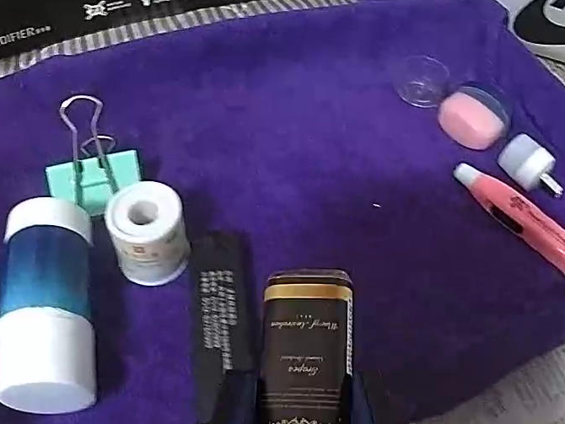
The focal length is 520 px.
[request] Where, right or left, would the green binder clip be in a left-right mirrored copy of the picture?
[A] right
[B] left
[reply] [A]
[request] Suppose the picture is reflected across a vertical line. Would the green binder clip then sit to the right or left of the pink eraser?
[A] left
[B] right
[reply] [B]
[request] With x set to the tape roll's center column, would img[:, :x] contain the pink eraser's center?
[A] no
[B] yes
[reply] [A]
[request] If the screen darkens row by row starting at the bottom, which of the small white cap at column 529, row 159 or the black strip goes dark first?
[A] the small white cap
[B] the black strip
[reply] [B]
